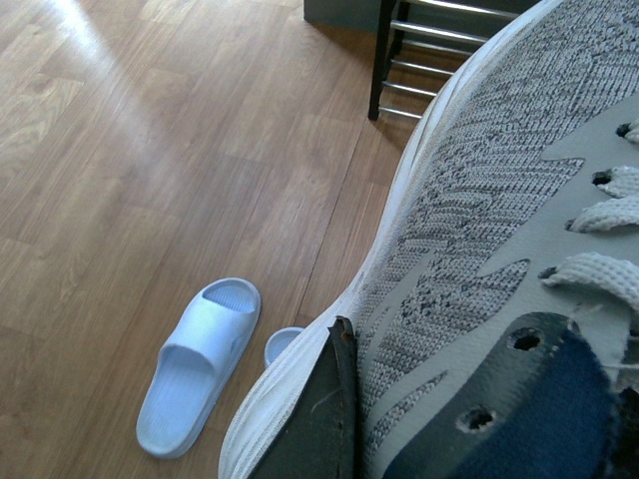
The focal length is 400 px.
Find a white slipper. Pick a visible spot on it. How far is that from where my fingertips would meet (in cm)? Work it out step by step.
Where the fingertips would meet: pixel (353, 327), depth ≈ 10.2 cm
White slipper: pixel (198, 358), depth ≈ 52.9 cm
Ahead = object depth - fingertip depth = 52.9 - 10.2 = 42.7 cm
Right of the fingertips ≈ -17.0 cm
Down from the fingertips ≈ 13.2 cm
Distance = √(ahead² + right² + down²) = √(42.7² + (-17.0)² + 13.2²) = 47.8 cm
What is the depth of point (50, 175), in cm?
70.5
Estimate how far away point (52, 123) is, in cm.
75.9
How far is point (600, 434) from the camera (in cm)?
5.4
